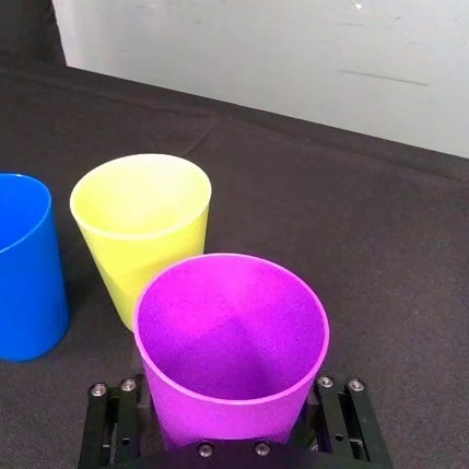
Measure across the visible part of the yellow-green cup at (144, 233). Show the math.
Actual span ≈ 5.7 cm
Edge pixels: (93, 258), (209, 204)
Span in the image = √((209 - 93)² + (258 - 204)²) = 128 px
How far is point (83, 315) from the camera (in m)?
0.244
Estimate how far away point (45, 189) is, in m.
0.198
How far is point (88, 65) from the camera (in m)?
0.930
